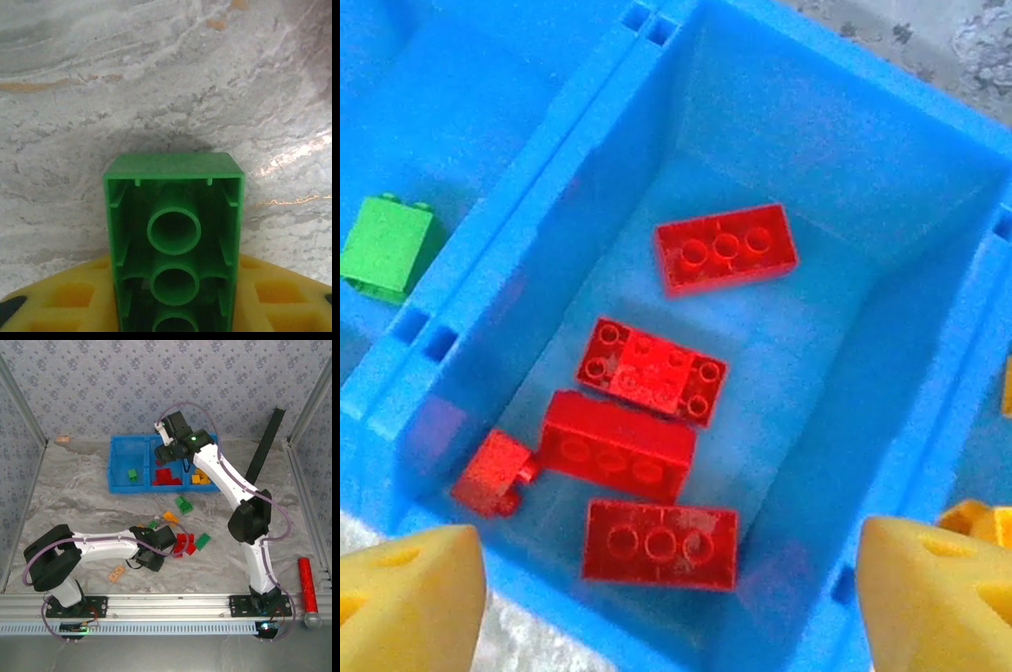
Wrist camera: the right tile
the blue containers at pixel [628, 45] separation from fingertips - 18.9 centimetres.
